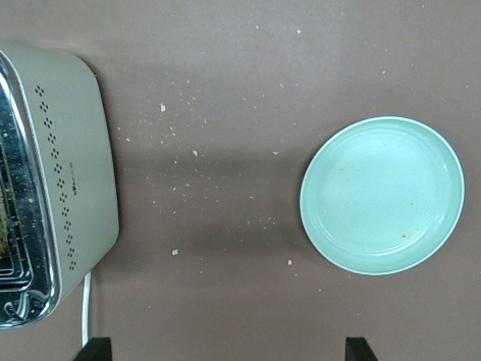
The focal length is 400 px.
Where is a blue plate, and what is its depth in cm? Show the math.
Position in the image: (381, 199)
Opposite edges: (307, 233), (457, 158)
Apparent span = √((457 - 307)² + (233 - 158)²) = 168 px
Actual span ≈ 20.1 cm
Distance = focal length × actual span / apparent span = 400 × 20.1 / 168 = 47.9 cm
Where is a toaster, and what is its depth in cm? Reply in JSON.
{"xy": [33, 100], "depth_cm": 31.4}
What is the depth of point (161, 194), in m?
0.499
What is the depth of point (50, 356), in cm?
56.3
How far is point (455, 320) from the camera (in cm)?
54.9
